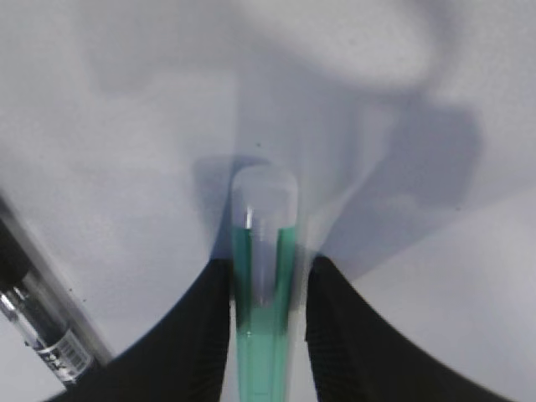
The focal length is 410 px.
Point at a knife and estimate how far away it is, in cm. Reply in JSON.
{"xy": [266, 252], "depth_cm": 9.9}
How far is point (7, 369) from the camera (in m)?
0.14
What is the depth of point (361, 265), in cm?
11.8
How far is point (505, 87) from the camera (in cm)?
9.0
